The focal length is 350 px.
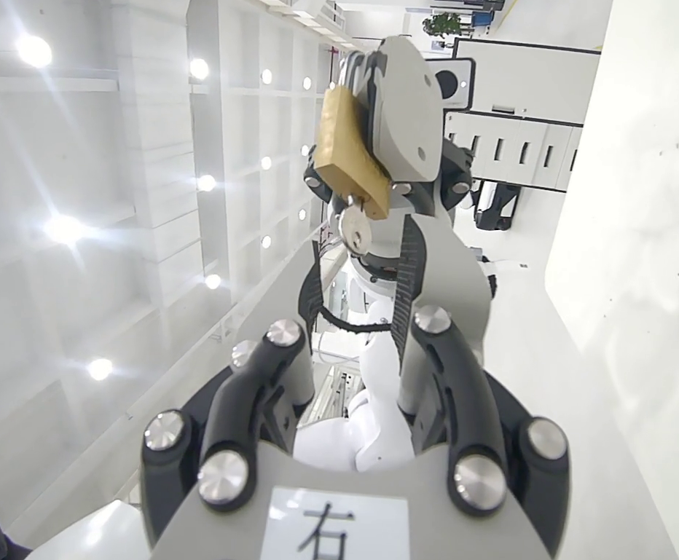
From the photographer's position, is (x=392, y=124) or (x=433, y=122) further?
(x=433, y=122)

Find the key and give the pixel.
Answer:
(354, 230)

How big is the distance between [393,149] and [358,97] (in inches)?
0.95

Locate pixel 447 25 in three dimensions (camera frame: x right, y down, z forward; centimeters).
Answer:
(160.1, -370.1, 465.7)

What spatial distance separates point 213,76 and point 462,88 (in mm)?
4242

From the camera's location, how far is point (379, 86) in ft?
0.389

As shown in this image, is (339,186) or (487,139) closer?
(339,186)

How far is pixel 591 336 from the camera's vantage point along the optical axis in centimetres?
41.1

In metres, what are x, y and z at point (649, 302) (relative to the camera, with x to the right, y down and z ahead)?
(0.276, 0.021, 0.302)

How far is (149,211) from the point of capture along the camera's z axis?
324.0 centimetres

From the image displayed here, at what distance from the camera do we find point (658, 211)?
0.297m

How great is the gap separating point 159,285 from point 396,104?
385.0 cm

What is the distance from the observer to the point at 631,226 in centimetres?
33.9

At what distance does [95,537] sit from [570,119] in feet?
7.228

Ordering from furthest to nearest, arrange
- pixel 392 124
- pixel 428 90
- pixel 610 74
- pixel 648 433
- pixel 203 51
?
1. pixel 203 51
2. pixel 610 74
3. pixel 648 433
4. pixel 428 90
5. pixel 392 124

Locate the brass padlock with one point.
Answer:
(351, 137)

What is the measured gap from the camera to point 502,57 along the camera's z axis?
1.608 meters

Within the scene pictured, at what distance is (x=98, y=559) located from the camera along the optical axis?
375 millimetres

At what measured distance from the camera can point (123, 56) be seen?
106.23 inches
